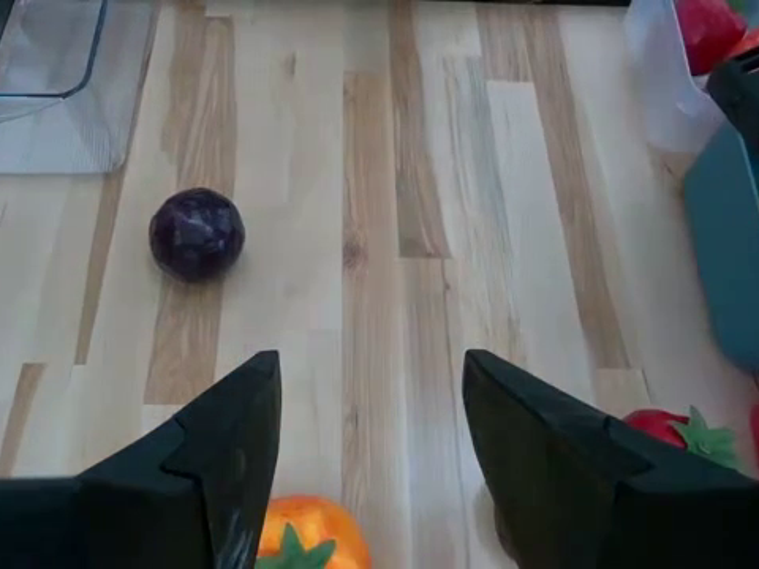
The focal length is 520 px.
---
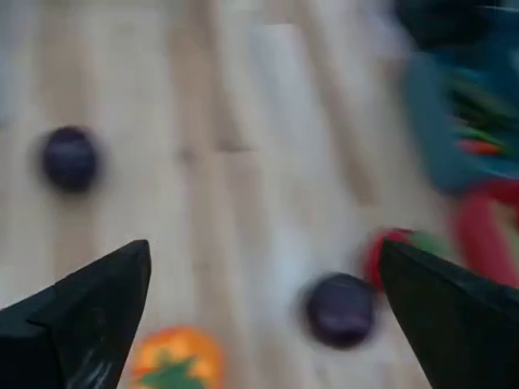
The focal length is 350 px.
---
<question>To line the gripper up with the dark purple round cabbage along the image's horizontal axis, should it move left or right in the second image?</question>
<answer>right</answer>
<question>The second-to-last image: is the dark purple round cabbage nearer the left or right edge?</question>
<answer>left</answer>
